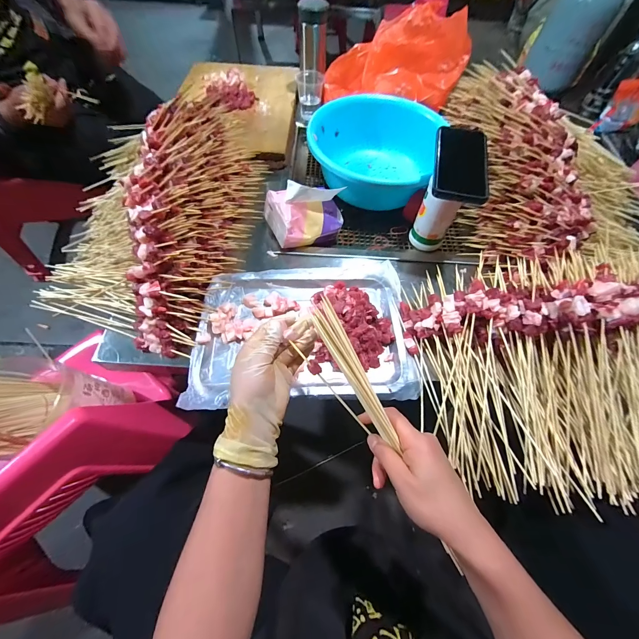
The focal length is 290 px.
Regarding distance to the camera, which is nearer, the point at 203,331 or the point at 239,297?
the point at 203,331

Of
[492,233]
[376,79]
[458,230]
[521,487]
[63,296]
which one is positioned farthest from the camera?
[376,79]

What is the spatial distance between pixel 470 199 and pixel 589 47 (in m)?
2.252

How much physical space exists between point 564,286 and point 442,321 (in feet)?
0.477

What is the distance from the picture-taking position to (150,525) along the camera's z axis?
0.293 m

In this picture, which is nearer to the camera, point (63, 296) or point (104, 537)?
point (104, 537)

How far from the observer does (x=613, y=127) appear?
150.1 centimetres

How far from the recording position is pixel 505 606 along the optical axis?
227 mm

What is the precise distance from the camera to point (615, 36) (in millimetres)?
1580

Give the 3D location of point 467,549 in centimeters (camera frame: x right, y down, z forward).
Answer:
(11.9, 18.4, 23.3)

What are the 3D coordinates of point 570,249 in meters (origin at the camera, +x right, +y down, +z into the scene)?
(0.384, -0.107, 0.444)

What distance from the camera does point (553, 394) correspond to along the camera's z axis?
0.392 m

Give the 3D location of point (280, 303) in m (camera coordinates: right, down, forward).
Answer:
(-0.062, -0.025, 0.457)

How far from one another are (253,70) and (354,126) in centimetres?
39.3

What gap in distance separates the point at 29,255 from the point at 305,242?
1141mm

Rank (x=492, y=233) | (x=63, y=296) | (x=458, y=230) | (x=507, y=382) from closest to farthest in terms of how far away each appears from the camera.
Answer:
(x=507, y=382) → (x=63, y=296) → (x=492, y=233) → (x=458, y=230)

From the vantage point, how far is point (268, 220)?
0.542 meters

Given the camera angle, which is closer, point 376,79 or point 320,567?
point 320,567

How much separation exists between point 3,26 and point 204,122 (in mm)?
548

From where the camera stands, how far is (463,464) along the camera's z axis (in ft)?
1.245

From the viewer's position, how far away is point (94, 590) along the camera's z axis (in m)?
0.270

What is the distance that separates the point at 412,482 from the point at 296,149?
720mm

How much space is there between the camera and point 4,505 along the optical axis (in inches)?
11.39
